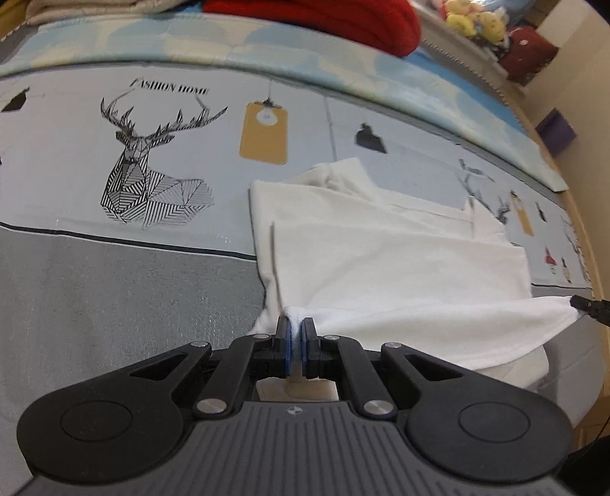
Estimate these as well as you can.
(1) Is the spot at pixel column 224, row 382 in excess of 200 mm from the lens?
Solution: no
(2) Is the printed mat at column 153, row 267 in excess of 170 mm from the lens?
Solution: yes
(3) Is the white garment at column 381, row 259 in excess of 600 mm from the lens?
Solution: no
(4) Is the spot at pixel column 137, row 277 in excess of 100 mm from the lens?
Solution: yes
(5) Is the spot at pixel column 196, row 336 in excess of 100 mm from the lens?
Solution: yes
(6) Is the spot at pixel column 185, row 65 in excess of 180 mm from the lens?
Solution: yes
